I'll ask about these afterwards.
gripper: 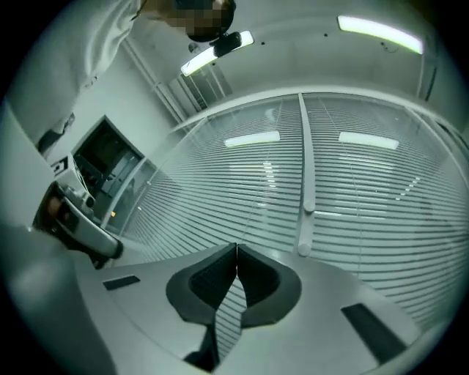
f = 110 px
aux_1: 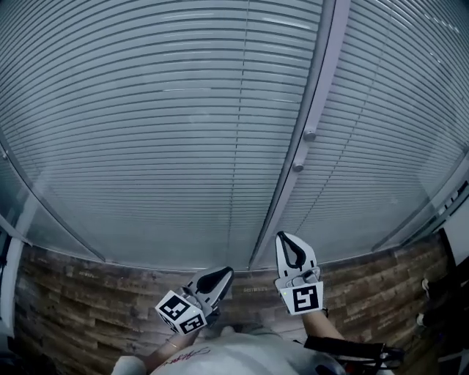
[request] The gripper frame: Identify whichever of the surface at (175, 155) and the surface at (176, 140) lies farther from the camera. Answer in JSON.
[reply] {"value": "surface at (176, 140)"}
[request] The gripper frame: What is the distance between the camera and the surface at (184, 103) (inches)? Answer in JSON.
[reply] {"value_in": 78.2}
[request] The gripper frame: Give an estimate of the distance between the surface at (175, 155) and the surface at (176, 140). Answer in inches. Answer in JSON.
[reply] {"value_in": 29.7}
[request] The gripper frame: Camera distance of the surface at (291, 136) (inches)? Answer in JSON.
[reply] {"value_in": 20.7}
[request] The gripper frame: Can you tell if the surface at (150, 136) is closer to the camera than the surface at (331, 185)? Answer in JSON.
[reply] {"value": false}
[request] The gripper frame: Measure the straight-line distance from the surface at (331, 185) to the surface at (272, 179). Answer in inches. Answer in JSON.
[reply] {"value_in": 8.3}
